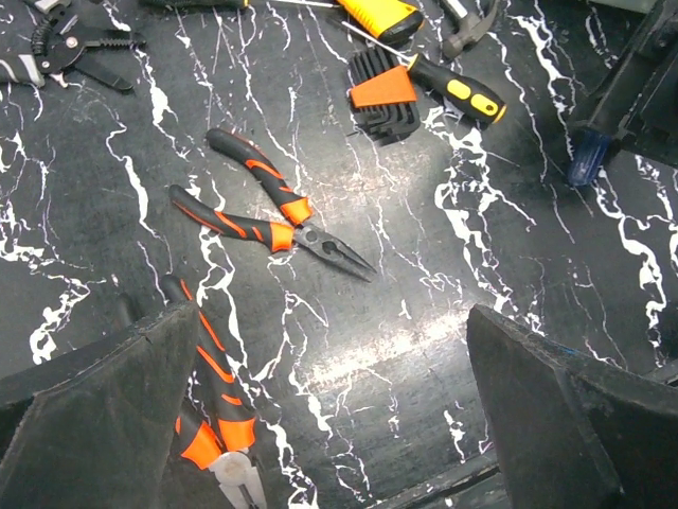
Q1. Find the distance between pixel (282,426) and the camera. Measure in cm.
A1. 34.2 centimetres

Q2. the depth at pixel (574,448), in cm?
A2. 8.3 centimetres

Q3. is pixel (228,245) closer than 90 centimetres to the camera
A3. yes

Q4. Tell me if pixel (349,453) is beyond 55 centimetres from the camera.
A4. no

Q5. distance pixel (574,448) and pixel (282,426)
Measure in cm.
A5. 28.9 centimetres

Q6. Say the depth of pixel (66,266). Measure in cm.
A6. 32.4 centimetres

